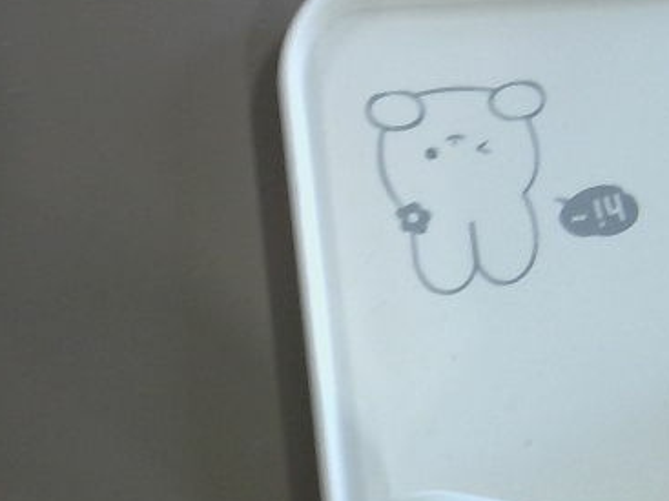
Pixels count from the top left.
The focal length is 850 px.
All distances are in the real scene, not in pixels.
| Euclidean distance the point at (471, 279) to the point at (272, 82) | 86 millimetres |
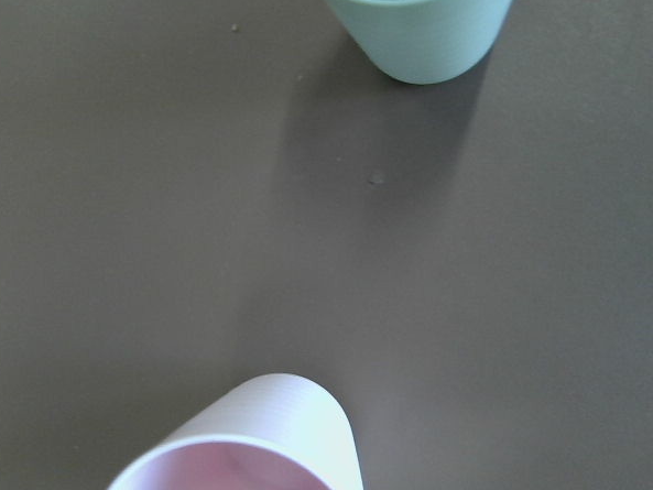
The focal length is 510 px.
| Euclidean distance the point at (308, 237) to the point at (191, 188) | 63 millimetres |
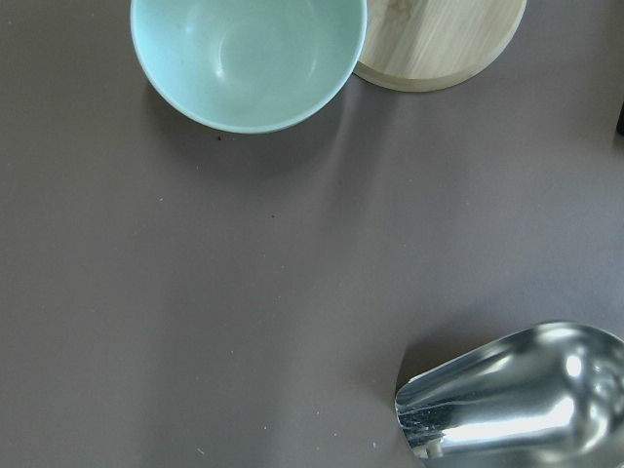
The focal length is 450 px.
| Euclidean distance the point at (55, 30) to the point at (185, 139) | 121 millimetres |
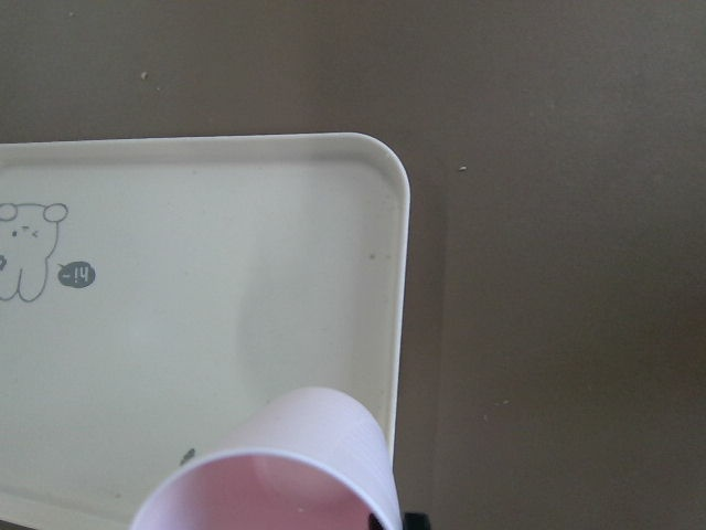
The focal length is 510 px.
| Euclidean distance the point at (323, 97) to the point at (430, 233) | 98 millimetres |
